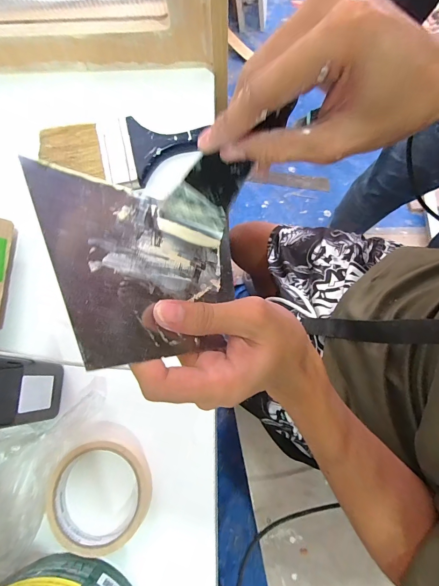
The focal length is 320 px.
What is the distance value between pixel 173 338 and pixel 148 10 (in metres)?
0.443

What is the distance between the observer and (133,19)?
406 mm

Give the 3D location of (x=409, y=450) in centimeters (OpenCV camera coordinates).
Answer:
(18.6, 15.4, 31.6)

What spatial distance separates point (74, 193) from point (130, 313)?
0.065 m

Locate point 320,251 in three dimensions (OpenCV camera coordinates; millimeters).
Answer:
(164, -68, 527)

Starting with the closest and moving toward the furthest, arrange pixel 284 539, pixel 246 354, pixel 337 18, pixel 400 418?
pixel 337 18 → pixel 246 354 → pixel 400 418 → pixel 284 539

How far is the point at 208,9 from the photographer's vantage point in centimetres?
37.7

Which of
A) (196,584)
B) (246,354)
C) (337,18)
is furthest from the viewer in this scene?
(196,584)

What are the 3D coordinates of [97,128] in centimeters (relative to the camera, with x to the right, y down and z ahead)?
(-15.1, -20.3, 40.0)

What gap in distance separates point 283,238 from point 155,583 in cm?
136.0

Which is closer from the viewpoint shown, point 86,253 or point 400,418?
point 86,253

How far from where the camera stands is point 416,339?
1.008 ft

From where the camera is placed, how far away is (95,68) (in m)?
0.448

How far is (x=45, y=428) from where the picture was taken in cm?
32.8

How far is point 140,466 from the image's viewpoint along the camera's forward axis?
301mm

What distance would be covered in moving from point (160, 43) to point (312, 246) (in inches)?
14.24

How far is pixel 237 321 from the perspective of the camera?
187 mm

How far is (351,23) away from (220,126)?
0.070 metres

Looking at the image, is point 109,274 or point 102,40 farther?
point 102,40

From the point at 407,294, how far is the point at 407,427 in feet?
0.494

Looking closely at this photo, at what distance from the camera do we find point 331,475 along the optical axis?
25.9cm

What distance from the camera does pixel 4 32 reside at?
405 millimetres

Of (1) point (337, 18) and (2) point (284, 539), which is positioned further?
(2) point (284, 539)
